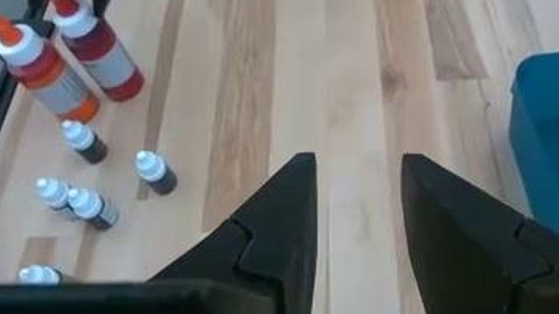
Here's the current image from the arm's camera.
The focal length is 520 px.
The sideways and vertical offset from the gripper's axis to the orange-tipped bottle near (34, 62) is 20.4 cm left and 5.6 cm down.
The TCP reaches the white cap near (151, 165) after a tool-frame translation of 11.9 cm left, 12.0 cm down and 21.4 cm forward.
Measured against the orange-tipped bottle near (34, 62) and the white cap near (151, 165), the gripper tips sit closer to the white cap.
